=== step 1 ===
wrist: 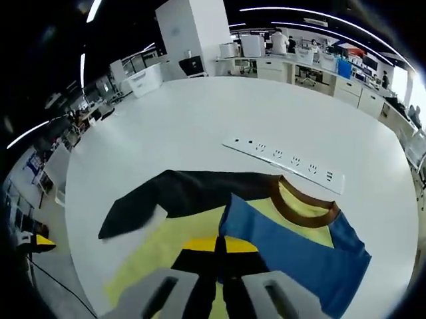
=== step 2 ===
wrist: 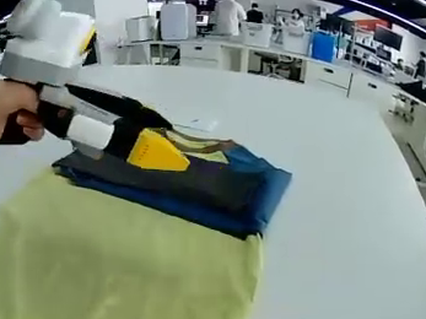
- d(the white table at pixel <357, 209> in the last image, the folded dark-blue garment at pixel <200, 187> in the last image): 0.229m
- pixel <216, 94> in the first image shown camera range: 0.572m
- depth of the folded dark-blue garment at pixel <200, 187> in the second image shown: 0.330m
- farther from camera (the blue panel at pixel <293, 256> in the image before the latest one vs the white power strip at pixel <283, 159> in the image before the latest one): The white power strip
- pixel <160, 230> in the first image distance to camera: 0.218m
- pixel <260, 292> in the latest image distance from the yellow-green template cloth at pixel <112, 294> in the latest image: 0.136m
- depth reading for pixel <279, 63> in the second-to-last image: 1.370m
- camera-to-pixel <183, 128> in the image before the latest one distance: 0.417m
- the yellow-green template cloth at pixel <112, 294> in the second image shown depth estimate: 0.192m
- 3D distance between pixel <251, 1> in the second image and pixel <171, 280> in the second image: 7.293m
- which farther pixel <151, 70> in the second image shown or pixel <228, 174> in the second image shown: Pixel <151, 70> in the second image shown
